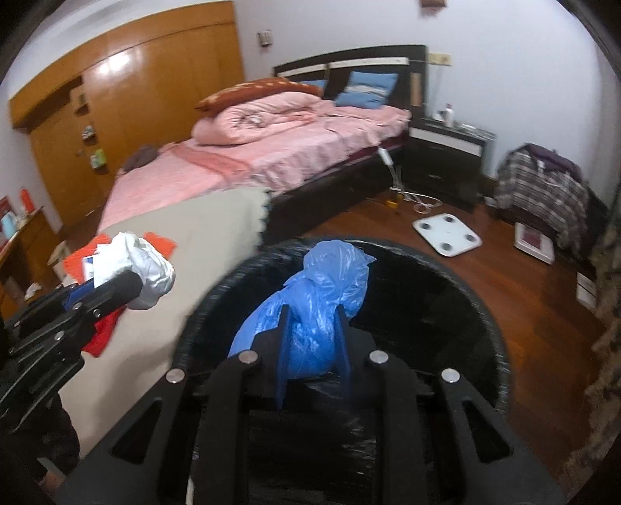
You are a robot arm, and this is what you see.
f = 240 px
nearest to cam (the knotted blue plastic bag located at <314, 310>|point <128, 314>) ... knotted blue plastic bag located at <314, 310>
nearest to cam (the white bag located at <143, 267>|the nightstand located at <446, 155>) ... white bag
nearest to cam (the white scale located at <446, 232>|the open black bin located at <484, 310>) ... open black bin
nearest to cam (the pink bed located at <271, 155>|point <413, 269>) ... point <413, 269>
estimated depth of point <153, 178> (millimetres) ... 1043
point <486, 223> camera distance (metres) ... 1.087
